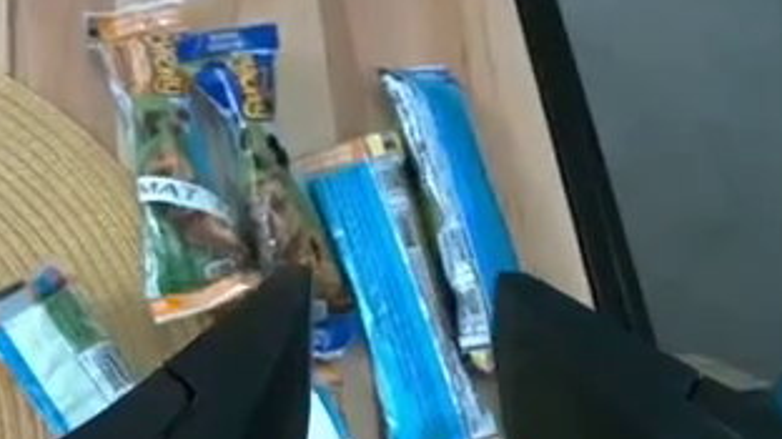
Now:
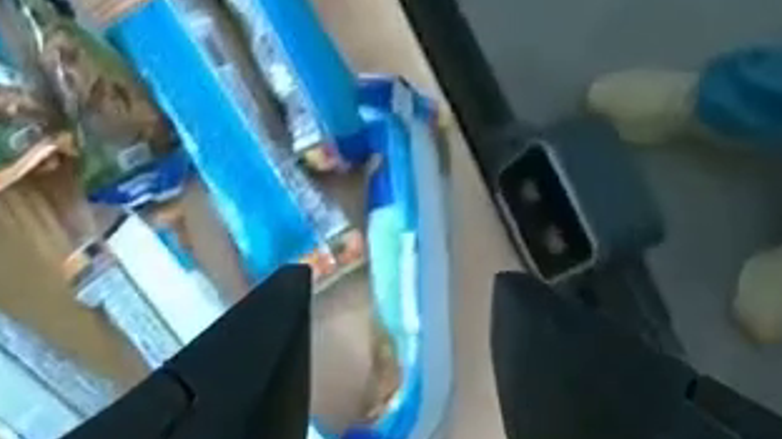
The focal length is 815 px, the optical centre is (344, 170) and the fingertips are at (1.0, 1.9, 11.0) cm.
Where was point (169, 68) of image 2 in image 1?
[361, 236]
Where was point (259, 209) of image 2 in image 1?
[417, 394]
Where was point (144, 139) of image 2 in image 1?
[324, 298]
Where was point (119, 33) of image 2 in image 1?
[319, 189]
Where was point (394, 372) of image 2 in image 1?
out of view
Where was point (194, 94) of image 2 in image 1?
[378, 266]
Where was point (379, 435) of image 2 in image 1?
out of view
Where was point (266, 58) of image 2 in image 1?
[450, 251]
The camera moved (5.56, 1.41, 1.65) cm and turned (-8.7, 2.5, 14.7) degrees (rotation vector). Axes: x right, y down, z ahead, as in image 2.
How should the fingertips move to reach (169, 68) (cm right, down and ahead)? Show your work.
In image 1: (361, 236)
Lens distortion: small
Corrected for the turn = (361, 236) rotated by (8.7, -2.5, -14.7) degrees = (326, 111)
Shift in x = 326 − 169 = 157 px
Pixels from centre = 326 − 344 = -18 px
Depth = (focal length × move right − pixels from centre × move ahead) / shift = (815 × 5.56 − (-18) × 1.65) / 157 = (4531.4 − (-29.7)) / 157 = 4561.1 / 157 = 29.1 cm
Right of the camera = (x − centre x) × depth / focal length = (169 − 344) × 29.1 / 815 = -6.2 cm
Down from the camera = (y − centre y) × depth / focal length = (68 − 170) × 29.1 / 815 = -3.6 cm
Offset = (right, down, depth) − fingertips = (-6.2, -3.6, 29.1) − (1.0, 1.9, 11.0) = (-7.2, -5.5, 18.1) cm
Between the fingers? no
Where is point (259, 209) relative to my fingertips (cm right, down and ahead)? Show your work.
In image 1: (417, 394)
Lens distortion: small
Corrected for the turn = (417, 394) rotated by (8.7, -2.5, -14.7) degrees = (417, 246)
Shift in x = 417 − 259 = 158 px
Pixels from centre = 417 − 344 = 73 px
Depth = (focal length × move right − pixels from centre × move ahead) / shift = (815 × 5.56 − 73 × 1.65) / 158 = (4531.4 − 120.45) / 158 = 4410.95 / 158 = 27.9 cm
Right of the camera = (x − centre x) × depth / focal length = (259 − 344) × 27.9 / 815 = -2.9 cm
Down from the camera = (y − centre y) × depth / focal length = (209 − 170) × 27.9 / 815 = 1.3 cm
Offset = (right, down, depth) − fingertips = (-2.9, 1.3, 27.9) − (1.0, 1.9, 11.0) = (-3.9, -0.6, 16.9) cm
Between the fingers? no
